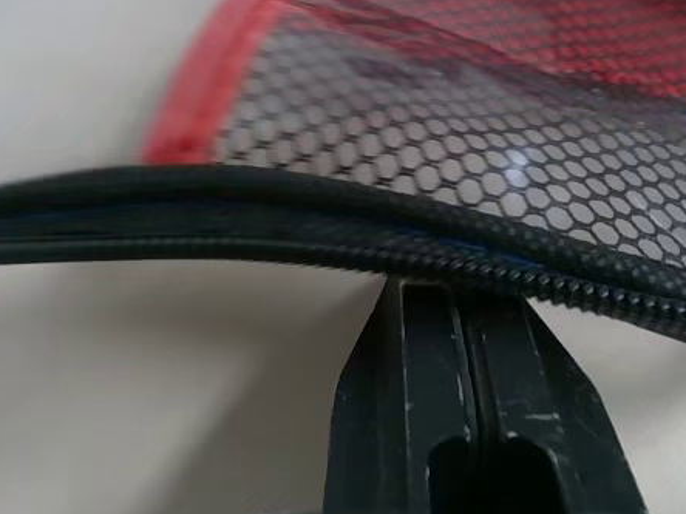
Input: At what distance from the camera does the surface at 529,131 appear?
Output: 10.4 centimeters
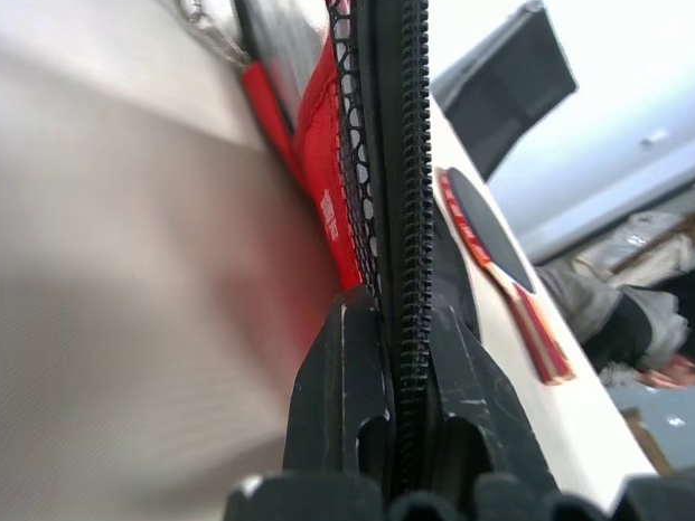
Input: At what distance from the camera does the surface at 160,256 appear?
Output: 13.4 centimeters
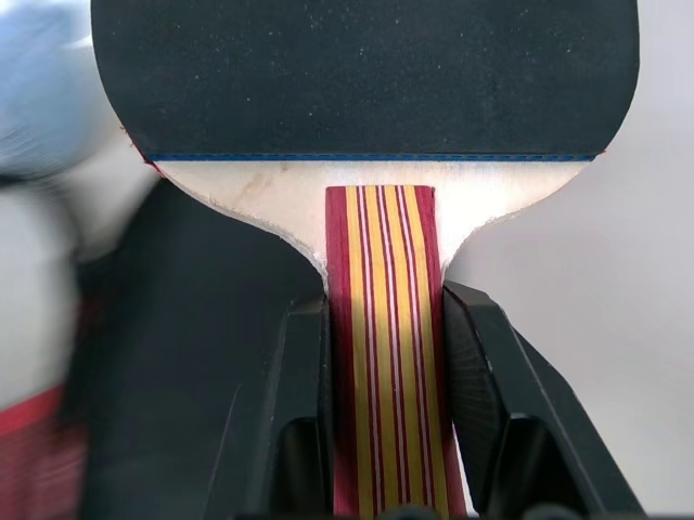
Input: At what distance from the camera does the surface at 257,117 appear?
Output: 9.9 centimeters
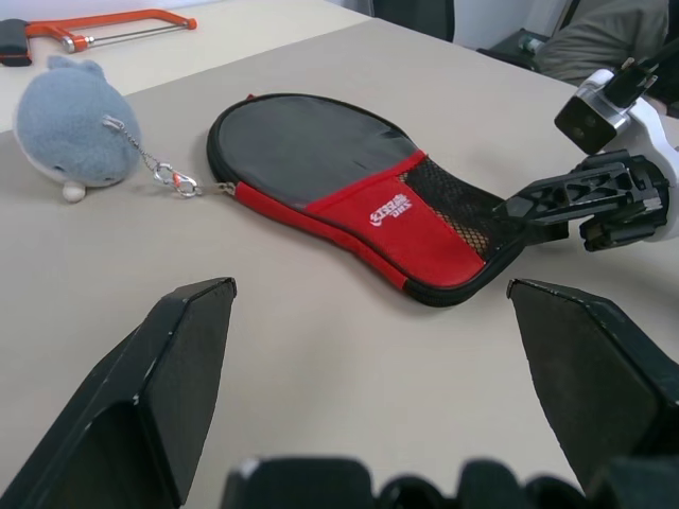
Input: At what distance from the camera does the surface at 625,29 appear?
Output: 100.0 centimeters
